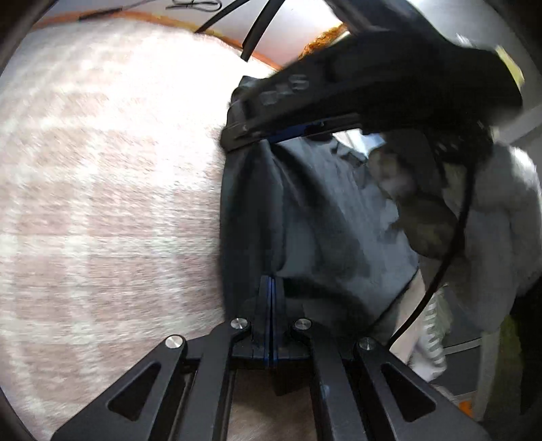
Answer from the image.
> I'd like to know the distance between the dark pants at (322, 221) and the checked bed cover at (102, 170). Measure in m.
About 0.158 meters, straight-line.
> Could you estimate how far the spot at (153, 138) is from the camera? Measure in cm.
11.4 centimeters, roughly.
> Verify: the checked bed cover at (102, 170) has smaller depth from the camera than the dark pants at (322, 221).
yes
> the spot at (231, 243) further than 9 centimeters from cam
yes
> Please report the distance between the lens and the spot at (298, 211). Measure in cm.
Approximately 15.4 centimeters.
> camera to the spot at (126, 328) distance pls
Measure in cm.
Close to 7.0 centimeters.
